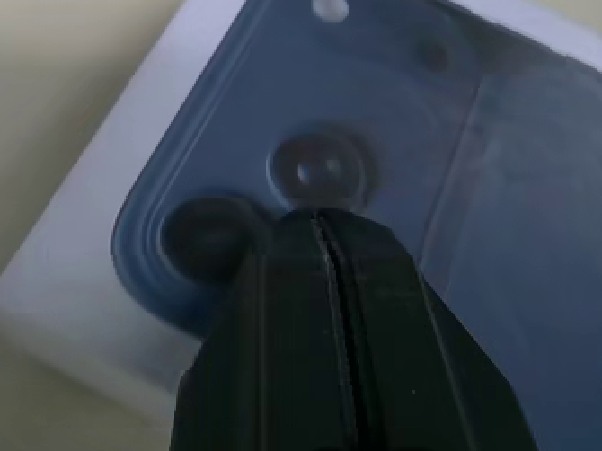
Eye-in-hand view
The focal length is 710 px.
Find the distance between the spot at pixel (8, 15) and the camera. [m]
It's roughly 0.137 m from the lens.
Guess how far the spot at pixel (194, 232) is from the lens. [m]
Estimated at 0.101 m.
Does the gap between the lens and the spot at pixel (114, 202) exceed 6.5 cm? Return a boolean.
True
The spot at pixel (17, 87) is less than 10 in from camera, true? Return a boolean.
True
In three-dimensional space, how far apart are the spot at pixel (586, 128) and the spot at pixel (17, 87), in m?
About 0.104 m, straight-line.
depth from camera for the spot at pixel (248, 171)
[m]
I'd say 0.106 m.
